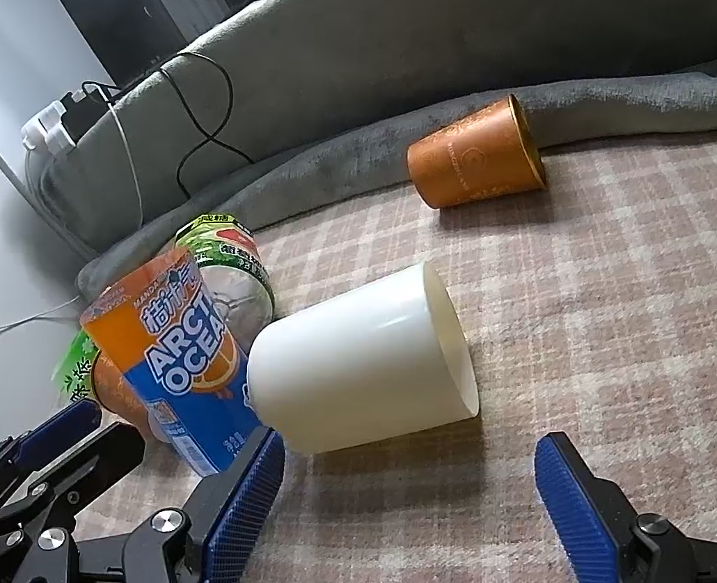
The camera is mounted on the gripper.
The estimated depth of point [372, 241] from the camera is thirty-three centimetres.
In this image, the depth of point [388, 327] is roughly seventeen centimetres.
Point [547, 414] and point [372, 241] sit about twenty centimetres from each other.
